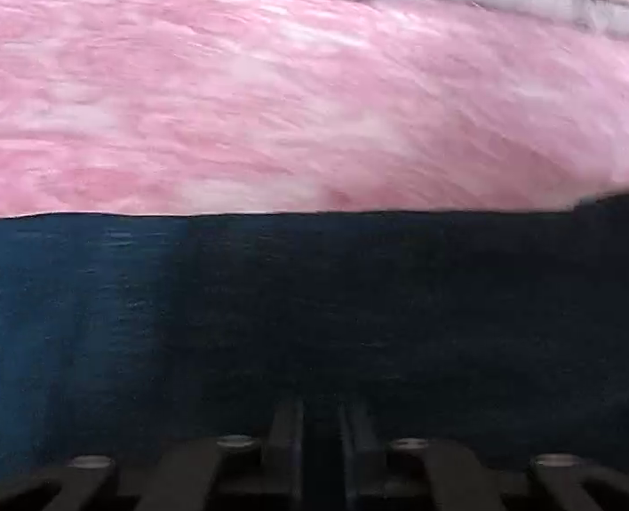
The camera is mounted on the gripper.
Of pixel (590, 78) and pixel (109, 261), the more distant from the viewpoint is pixel (590, 78).
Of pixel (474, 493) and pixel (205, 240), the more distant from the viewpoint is pixel (205, 240).
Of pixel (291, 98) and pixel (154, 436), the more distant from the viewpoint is pixel (291, 98).
